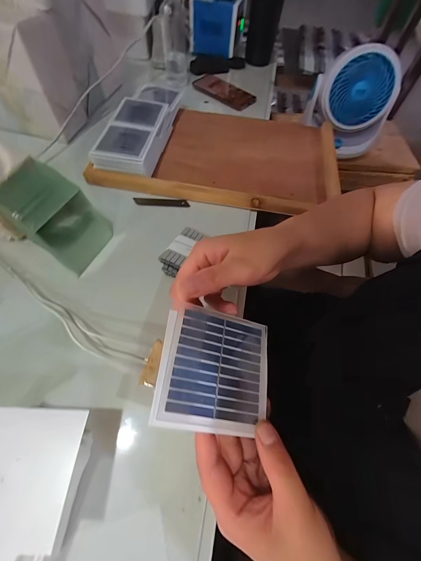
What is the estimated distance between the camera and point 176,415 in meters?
0.179

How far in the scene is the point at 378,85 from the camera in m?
0.646

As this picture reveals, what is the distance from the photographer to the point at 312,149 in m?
0.564

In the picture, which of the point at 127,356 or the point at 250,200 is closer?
the point at 127,356

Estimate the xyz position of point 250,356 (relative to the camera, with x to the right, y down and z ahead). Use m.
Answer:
(0.036, 0.068, 0.222)

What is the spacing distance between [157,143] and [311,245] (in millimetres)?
380

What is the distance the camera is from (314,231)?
28.8 centimetres

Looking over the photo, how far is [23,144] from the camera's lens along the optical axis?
547 mm

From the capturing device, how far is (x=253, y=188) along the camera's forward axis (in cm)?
50.0

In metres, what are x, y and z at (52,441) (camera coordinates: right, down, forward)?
(-0.142, 0.145, 0.223)

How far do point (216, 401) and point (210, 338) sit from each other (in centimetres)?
4.9

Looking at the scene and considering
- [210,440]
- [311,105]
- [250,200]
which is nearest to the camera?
[210,440]

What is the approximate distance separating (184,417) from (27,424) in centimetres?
15.8

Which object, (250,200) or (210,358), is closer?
(210,358)

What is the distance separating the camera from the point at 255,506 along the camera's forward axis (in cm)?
17.6

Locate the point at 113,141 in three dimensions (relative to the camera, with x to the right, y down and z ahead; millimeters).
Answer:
(-178, -254, 454)

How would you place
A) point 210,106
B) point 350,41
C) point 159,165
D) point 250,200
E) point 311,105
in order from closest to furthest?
point 250,200, point 159,165, point 210,106, point 311,105, point 350,41

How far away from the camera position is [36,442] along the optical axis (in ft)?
0.724

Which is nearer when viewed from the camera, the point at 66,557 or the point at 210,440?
the point at 210,440

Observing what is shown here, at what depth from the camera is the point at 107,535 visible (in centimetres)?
24.0

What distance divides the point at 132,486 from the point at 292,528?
0.580ft

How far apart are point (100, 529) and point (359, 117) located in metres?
0.998

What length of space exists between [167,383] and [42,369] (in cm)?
21.8
